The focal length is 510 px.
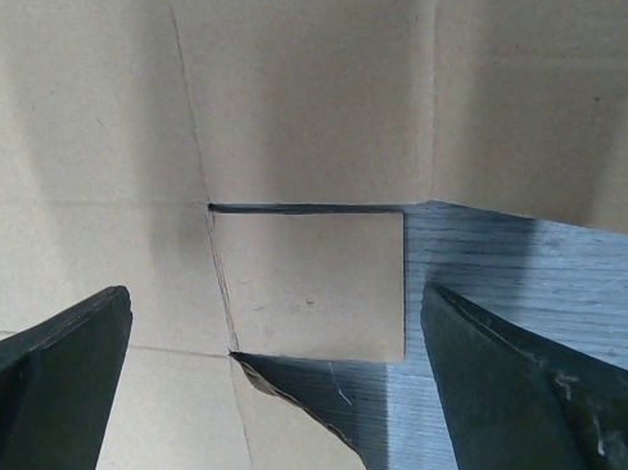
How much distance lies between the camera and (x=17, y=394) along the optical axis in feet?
0.28

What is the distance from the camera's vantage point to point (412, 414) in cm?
17.7

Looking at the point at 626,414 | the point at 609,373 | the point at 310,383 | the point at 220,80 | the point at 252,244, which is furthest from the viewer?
the point at 310,383

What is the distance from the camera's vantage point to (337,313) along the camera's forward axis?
16.1 centimetres

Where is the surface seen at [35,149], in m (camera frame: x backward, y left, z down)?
(-0.157, 0.090, -0.028)

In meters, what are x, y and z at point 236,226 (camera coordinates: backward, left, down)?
(-0.154, 0.024, -0.003)

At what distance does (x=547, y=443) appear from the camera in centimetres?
8.3

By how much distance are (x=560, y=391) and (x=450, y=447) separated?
0.376ft

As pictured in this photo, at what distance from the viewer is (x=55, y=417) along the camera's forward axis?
0.10 meters

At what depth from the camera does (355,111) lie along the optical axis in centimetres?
13.0

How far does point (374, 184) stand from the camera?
0.453 ft

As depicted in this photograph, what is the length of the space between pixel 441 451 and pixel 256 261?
9.7cm

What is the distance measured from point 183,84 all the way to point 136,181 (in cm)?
3.6

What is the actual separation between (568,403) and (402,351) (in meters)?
0.09

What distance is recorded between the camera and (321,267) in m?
0.15

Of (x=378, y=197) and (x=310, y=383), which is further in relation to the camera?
(x=310, y=383)

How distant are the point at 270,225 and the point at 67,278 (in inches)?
3.39

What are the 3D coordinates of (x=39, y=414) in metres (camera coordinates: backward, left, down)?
(-0.092, 0.052, 0.034)

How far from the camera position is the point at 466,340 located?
0.12m

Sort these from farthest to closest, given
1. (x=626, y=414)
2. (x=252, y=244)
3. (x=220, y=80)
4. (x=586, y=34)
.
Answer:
(x=252, y=244)
(x=220, y=80)
(x=586, y=34)
(x=626, y=414)

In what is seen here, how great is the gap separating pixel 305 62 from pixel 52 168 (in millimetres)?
92

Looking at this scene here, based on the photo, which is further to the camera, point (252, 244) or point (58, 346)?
point (252, 244)

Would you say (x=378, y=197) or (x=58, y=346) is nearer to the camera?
(x=58, y=346)
